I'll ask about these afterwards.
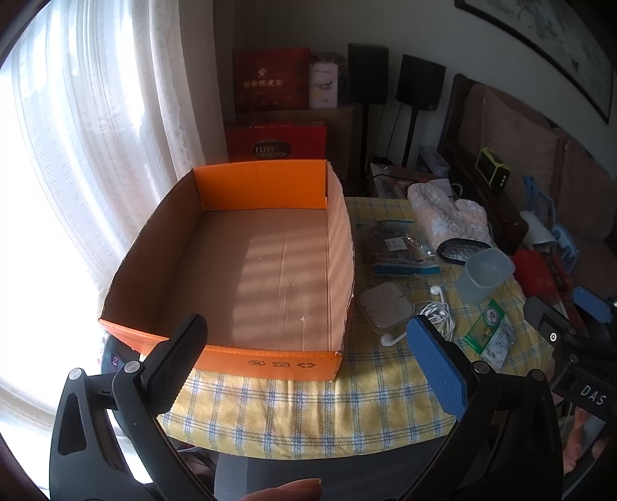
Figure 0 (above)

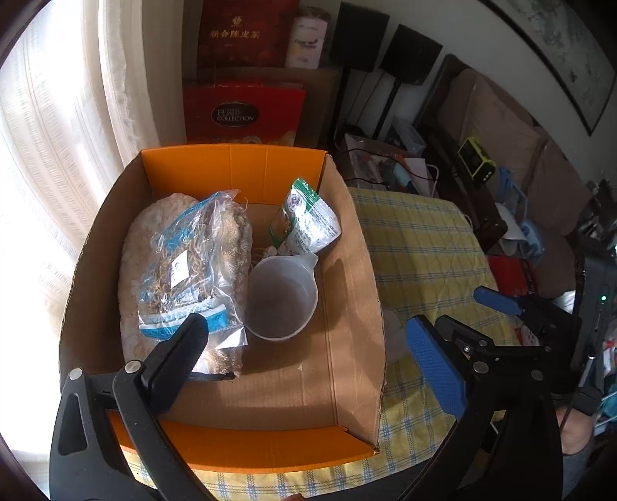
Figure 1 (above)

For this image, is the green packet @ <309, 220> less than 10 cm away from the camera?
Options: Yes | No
No

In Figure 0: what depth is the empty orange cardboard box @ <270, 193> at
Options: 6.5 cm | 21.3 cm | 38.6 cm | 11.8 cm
38.6 cm

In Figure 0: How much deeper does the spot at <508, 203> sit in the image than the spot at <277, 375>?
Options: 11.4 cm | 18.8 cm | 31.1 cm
31.1 cm

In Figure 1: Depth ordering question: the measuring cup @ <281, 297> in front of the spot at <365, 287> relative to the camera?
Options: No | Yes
No

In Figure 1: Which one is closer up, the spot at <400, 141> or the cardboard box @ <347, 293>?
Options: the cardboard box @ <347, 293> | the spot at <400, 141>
the cardboard box @ <347, 293>

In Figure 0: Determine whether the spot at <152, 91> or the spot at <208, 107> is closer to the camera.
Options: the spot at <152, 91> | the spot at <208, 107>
the spot at <152, 91>

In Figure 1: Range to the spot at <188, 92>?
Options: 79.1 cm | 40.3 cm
40.3 cm

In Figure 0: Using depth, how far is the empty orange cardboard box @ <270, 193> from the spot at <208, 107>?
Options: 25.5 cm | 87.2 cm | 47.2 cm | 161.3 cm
25.5 cm

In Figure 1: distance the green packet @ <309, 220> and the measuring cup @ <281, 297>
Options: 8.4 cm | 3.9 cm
8.4 cm

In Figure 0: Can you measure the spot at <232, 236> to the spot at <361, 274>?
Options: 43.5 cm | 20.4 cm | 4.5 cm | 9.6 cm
20.4 cm

